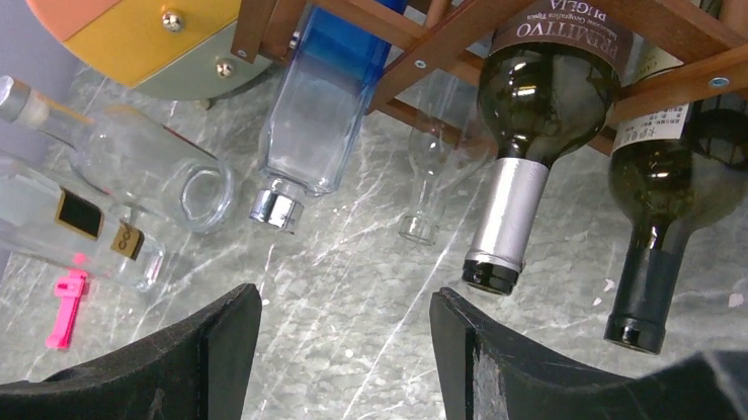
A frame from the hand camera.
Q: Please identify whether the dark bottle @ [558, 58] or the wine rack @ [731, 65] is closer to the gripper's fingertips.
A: dark bottle
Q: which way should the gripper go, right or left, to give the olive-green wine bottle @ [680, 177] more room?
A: left
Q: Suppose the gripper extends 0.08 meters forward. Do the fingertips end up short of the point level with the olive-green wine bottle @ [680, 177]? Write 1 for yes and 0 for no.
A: 1
